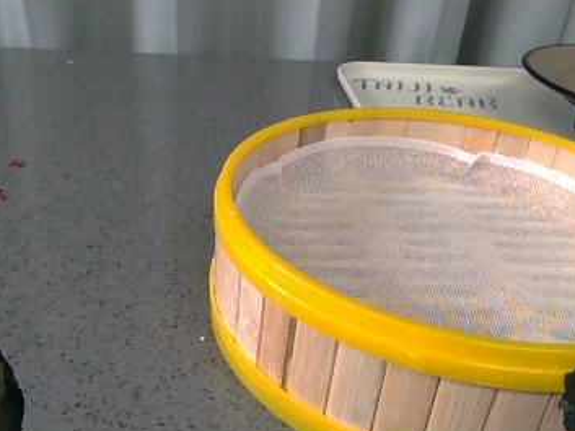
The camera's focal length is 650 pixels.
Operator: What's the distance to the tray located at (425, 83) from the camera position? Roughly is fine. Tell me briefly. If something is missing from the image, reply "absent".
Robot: Around 0.69 meters.
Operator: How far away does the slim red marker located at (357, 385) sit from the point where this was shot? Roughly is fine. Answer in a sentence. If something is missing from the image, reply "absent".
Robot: absent
